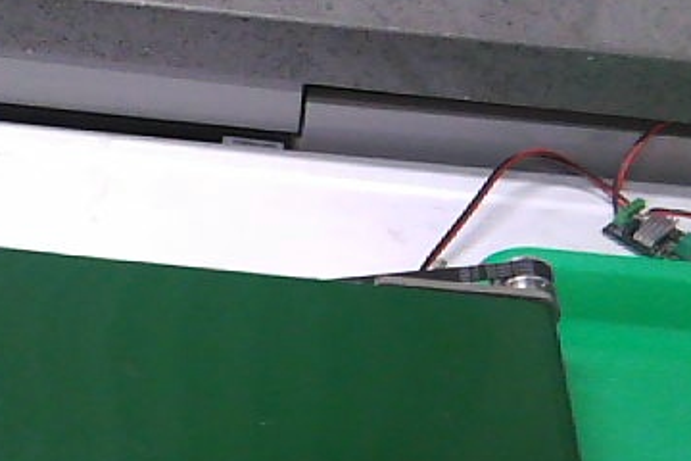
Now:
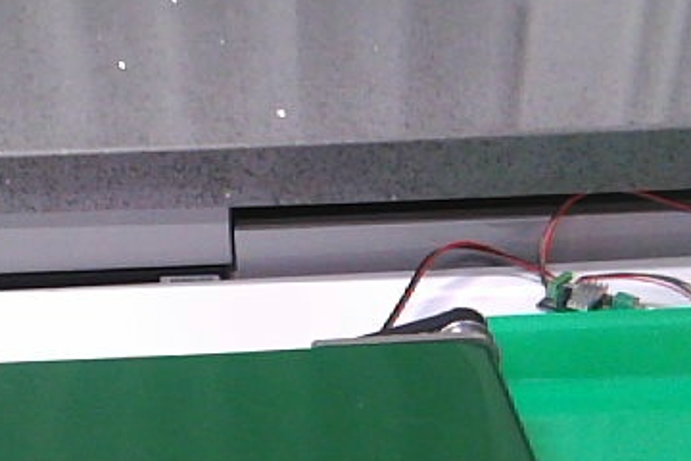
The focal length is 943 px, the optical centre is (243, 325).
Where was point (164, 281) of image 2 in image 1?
[226, 142]
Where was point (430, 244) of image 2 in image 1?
[506, 143]
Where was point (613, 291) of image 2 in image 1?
[683, 228]
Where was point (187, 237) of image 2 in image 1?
[256, 101]
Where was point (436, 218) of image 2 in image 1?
[518, 119]
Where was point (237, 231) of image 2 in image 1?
[308, 103]
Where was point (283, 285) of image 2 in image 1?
[347, 166]
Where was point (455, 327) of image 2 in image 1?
[521, 281]
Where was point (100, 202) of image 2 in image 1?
[173, 59]
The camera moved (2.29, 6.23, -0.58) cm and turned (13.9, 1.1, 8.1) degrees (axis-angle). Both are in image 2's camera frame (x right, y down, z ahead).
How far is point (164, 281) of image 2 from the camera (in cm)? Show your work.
Same point in image 1: (226, 142)
Lens distortion: small
Corrected for the turn = (226, 142) rotated by (-13.9, -1.1, -8.1) degrees = (199, 378)
Disparity in y = 378 - 281 = 97 px
Pixels from centre = 378 - 325 = 53 px
Depth = (focal length * move down - pixels from centre * move ahead) / disparity = (943 * 6.23 - 53 * (-0.58)) / 97 = (5874.89 - (-30.74)) / 97 = 5905.63 / 97 = 60.9 cm
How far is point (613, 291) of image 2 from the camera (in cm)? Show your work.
Same point in image 1: (683, 228)
Lens distortion: small
Corrected for the turn = (683, 228) rotated by (-13.9, -1.1, -8.1) degrees = (658, 398)
Disparity in y = 398 - 291 = 107 px
Pixels from centre = 398 - 325 = 73 px
Depth = (focal length * move down - pixels from centre * move ahead) / disparity = (943 * 6.23 - 73 * (-0.58)) / 107 = (5874.89 - (-42.34)) / 107 = 5917.23 / 107 = 55.3 cm
